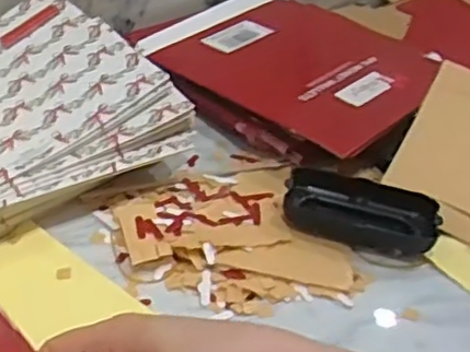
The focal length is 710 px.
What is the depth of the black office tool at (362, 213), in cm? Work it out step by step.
Opposite edges: (284, 197), (439, 232)
True size across the line of sight ≈ 12.1 cm
Size in the image = √((439 − 284)² + (232 − 197)²) = 159 px
Distance from the camera = focal length × true size ÷ size in the image = 710 × 12.1 ÷ 159 = 54.0 cm
